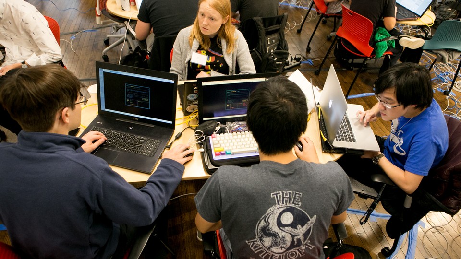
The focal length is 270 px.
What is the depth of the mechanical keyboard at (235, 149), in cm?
147.1
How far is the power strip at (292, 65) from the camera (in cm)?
375.6
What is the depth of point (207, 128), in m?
1.57
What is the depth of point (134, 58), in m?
2.52
